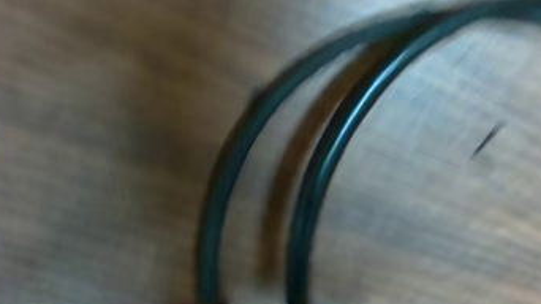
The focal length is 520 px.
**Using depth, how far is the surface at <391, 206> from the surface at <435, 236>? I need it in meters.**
approximately 0.012m

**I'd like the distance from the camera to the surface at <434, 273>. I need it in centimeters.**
approximately 10.7cm

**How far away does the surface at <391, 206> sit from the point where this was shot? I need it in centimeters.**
approximately 10.5cm

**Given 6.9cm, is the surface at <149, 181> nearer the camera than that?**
no

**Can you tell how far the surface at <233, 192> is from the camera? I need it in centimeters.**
approximately 10.3cm

